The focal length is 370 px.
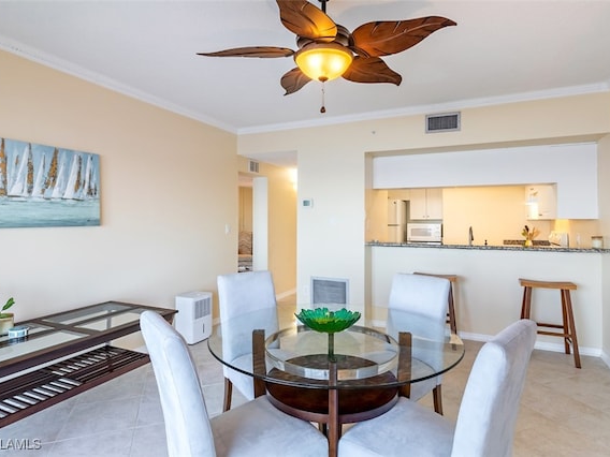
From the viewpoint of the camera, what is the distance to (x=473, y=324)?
3968mm

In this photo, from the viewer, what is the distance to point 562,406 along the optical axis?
2524 millimetres

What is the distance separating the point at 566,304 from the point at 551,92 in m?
1.95

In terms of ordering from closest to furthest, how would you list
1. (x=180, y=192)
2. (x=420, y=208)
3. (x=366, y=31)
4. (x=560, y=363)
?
(x=366, y=31) → (x=560, y=363) → (x=180, y=192) → (x=420, y=208)

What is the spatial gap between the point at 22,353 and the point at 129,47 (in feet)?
6.82

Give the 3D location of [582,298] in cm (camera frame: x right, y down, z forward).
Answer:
(271, 69, 353)

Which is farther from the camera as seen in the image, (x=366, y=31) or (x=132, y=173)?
(x=132, y=173)

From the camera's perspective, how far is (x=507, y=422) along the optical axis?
122 cm

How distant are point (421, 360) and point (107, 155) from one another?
305 centimetres

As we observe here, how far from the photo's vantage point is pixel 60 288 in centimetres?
288

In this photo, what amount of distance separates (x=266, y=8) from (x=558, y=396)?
3.31 meters

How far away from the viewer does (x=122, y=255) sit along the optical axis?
3397 millimetres

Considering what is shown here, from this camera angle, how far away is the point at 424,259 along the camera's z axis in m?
4.15

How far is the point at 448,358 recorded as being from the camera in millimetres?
1737

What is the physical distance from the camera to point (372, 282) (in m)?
4.44

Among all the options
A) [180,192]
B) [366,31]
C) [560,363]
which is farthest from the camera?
[180,192]

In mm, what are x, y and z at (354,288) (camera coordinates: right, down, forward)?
(586, 695, 4257)

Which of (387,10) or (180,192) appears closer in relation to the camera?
(387,10)

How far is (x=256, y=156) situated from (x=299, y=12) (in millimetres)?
3453

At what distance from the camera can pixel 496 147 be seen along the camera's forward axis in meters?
3.86

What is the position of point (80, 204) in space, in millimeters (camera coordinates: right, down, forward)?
(-1826, -197, 2999)

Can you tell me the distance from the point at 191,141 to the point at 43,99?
1.56 meters

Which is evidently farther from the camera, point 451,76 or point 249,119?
point 249,119
